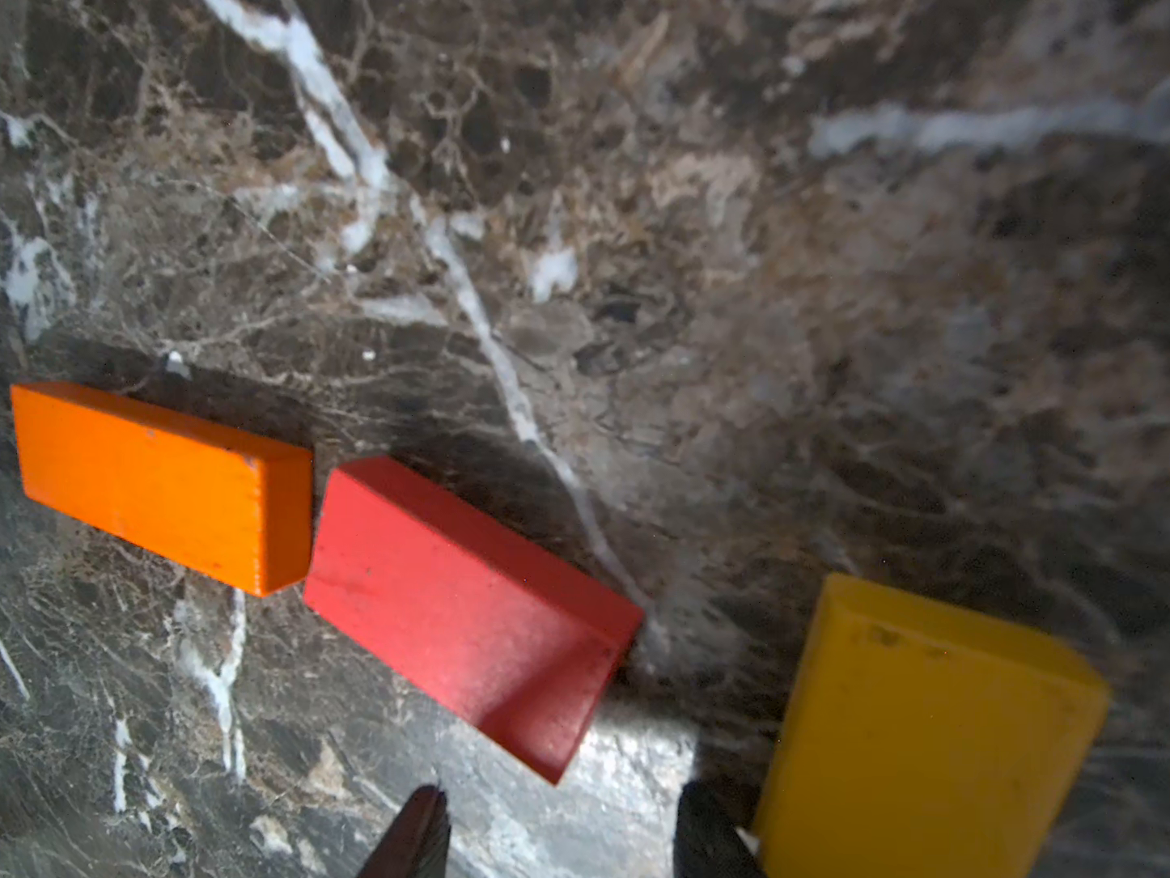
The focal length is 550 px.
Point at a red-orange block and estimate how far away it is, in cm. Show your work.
Position in the image: (504, 632)
Edges: (319, 526), (601, 698)
Apparent size = sqrt((601 - 319)^2 + (698 - 526)^2) = 330 px
True size: about 6.0 cm
Distance = focal length * true size / apparent size = 550 * 6.0 / 330 = 10.0 cm
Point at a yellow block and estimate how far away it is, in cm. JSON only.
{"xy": [946, 710], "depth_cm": 6.7}
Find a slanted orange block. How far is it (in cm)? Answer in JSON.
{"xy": [201, 490], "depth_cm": 11.6}
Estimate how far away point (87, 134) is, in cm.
13.0
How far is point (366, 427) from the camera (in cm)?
11.4
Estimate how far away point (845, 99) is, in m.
0.071
